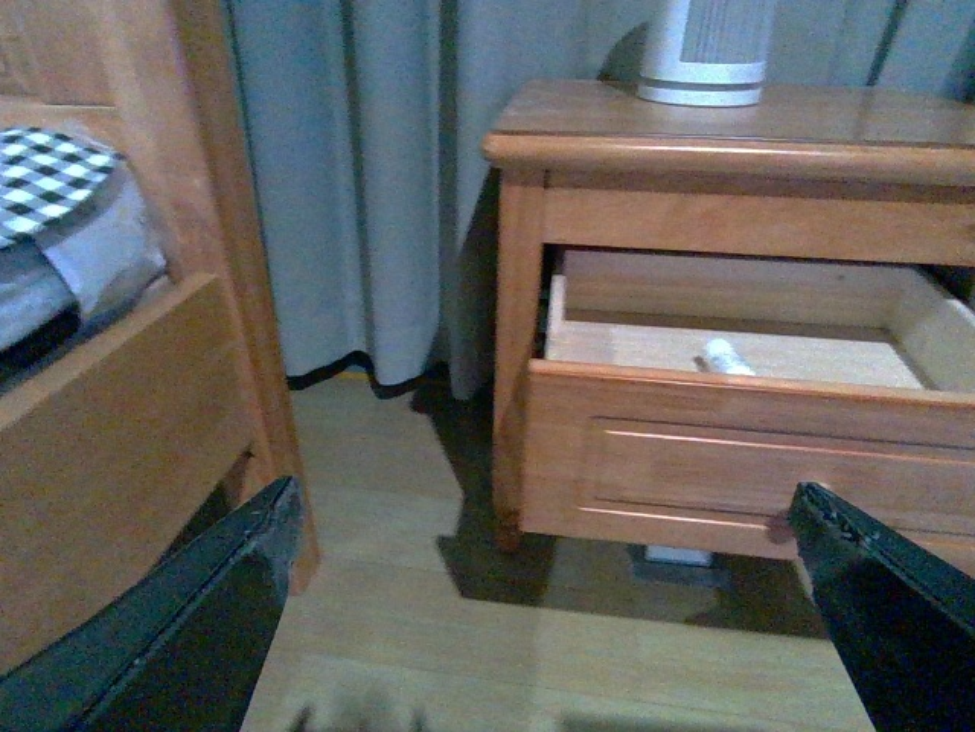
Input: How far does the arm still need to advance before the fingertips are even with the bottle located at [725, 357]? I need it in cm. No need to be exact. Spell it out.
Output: Thirty-seven centimetres
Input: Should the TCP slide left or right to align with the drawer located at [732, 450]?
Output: Right
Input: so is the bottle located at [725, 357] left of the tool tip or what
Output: Nope
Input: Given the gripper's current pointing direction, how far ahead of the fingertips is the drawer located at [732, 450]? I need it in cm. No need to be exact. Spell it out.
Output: Twenty-four centimetres
